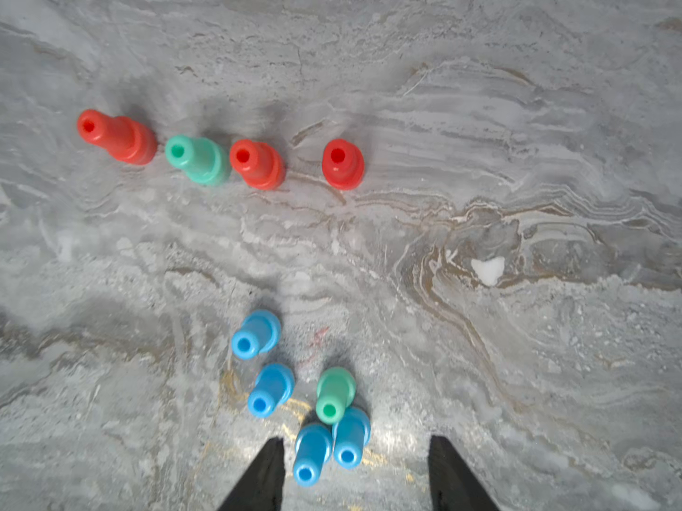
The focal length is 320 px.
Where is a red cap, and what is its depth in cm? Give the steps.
Pixel: (123, 136)
Edges: (108, 152), (126, 116)
Size in the image = √((126 - 108)² + (152 - 116)²) = 40 px
Actual size ≈ 2.4 cm
Distance from the camera = focal length · actual size / size in the image = 320 · 2.4 / 40 = 19.2 cm
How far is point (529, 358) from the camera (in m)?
0.213
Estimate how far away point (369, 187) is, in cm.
21.0
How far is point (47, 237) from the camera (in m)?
0.228
